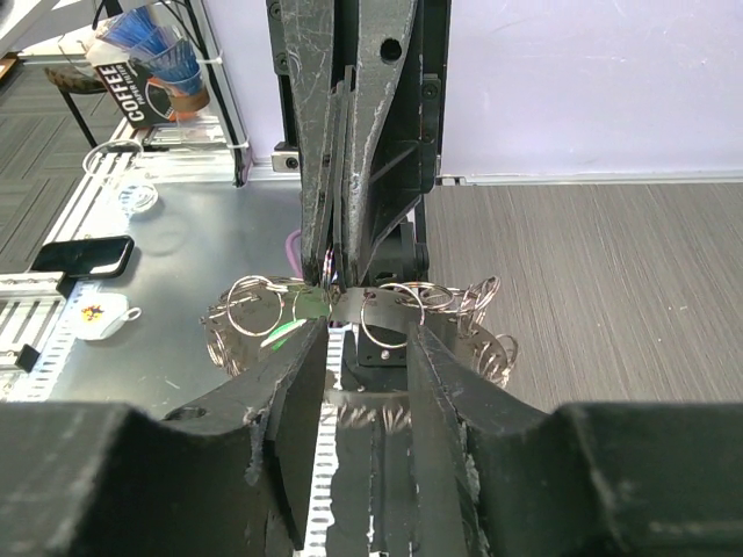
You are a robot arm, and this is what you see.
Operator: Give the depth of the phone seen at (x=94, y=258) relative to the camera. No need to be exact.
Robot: The depth is 66 centimetres.
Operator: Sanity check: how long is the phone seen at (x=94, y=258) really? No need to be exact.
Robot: It's 14 centimetres long.
